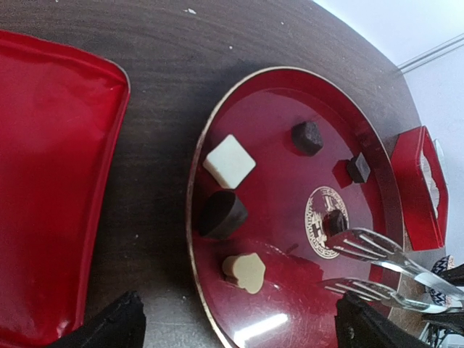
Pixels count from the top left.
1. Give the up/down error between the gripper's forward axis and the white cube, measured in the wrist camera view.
Up: 33 mm.
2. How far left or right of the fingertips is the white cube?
Left: 7 mm.
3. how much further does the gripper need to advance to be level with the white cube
83 mm.
